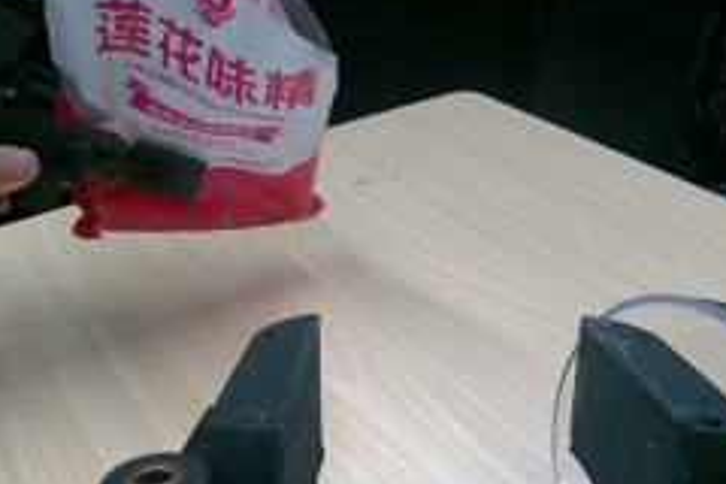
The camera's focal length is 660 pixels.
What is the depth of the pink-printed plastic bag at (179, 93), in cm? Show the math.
Real span ≈ 13.2 cm
Edge pixels: (66, 101), (335, 84)
Span in the image = √((335 - 66)² + (101 - 84)²) = 270 px
Distance = focal length × real span / span in the image = 660 × 13.2 / 270 = 32.3 cm
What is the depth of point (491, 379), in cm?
36.9
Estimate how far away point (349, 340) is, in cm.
39.5
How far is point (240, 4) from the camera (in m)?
0.301
